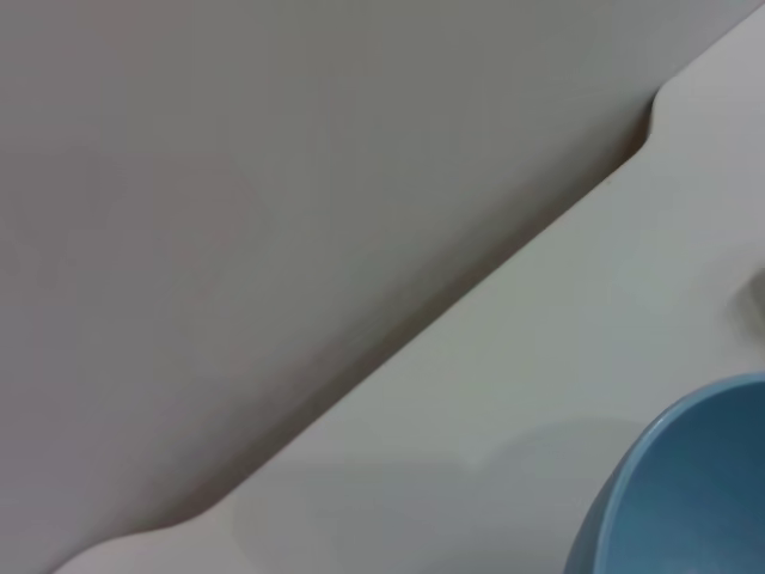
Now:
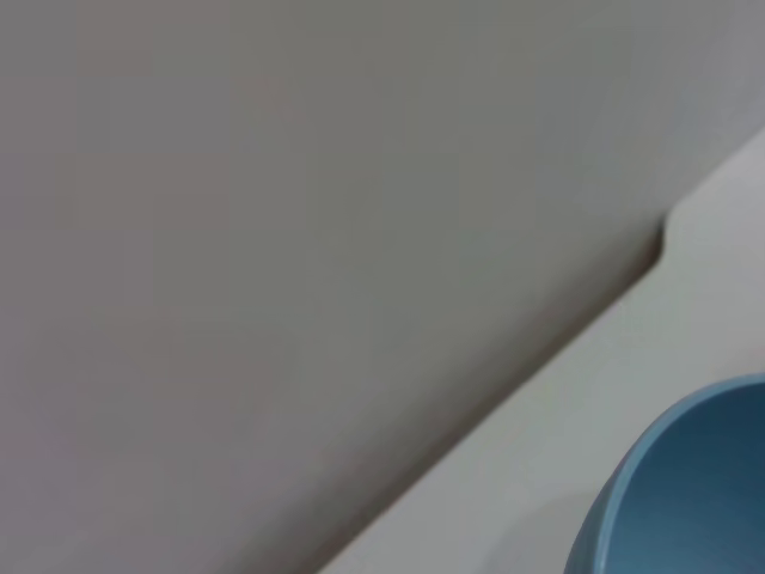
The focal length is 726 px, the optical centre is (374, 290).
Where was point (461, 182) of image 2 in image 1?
[446, 42]
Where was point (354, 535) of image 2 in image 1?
[306, 422]
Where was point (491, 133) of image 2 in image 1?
out of view
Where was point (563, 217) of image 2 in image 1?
[551, 90]
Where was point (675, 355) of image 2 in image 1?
[654, 249]
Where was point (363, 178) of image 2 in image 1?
[333, 30]
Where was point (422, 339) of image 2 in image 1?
[389, 223]
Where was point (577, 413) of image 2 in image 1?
[547, 306]
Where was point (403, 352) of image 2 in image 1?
[367, 236]
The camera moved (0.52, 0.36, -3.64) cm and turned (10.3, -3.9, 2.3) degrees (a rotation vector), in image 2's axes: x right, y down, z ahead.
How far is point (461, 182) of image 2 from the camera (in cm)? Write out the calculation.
Same point in image 1: (446, 42)
Lens distortion: small
With the camera's turn undone = (446, 42) rotated by (-10.3, 3.9, -2.3) degrees = (485, 176)
Disparity in x = 485 − 461 = 24 px
Pixels from centre = 485 − 374 = 111 px
Depth = (focal length × move right − pixels from centre × move ahead) ÷ disparity = (726 × 0.52 − 111 × (-3.64)) ÷ 24 = (377.52 − (-404.04)) ÷ 24 = 781.56 ÷ 24 = 32.6 cm
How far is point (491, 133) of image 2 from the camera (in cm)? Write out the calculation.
Same point in image 1: out of view, so can't triangulate
Depth by eye ≈ 33.1 cm
